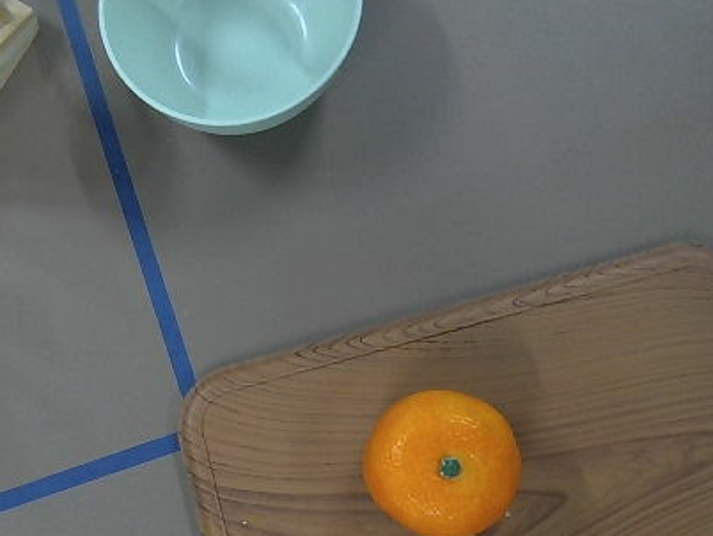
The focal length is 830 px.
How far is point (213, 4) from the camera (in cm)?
46.1
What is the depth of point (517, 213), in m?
0.443
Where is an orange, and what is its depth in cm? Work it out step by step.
Position in the image: (440, 451)
Opposite edges: (373, 428), (512, 498)
Span in pixels = sqrt((512 - 373)^2 + (498 - 428)^2) = 156 px
Physical span ≈ 6.9 cm
Distance = focal length * physical span / span in pixels = 830 * 6.9 / 156 = 36.7 cm
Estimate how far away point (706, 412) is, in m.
0.404
